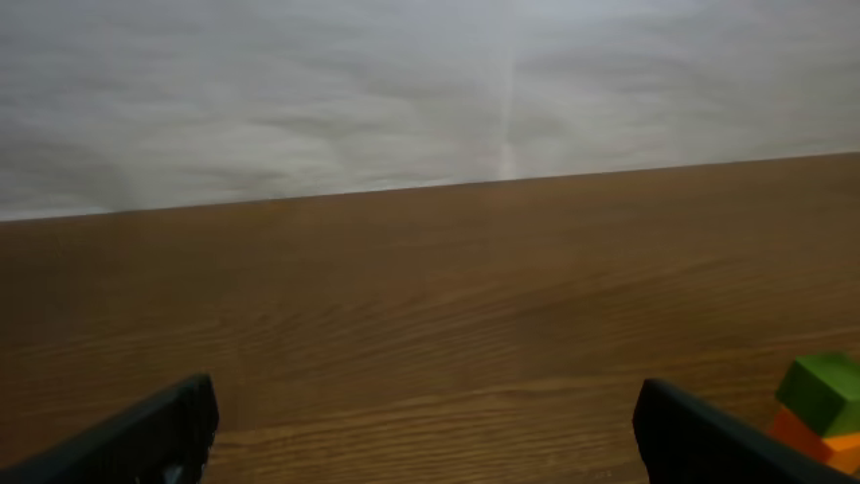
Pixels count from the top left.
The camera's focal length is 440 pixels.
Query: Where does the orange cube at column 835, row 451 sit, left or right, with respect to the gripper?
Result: right
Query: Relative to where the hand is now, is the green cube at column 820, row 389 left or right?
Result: right
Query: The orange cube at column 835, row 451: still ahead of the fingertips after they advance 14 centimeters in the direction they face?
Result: No.
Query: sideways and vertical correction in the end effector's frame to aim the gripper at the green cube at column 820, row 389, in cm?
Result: 19.1 right and 8.2 down
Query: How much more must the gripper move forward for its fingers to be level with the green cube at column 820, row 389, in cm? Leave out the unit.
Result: 9.1
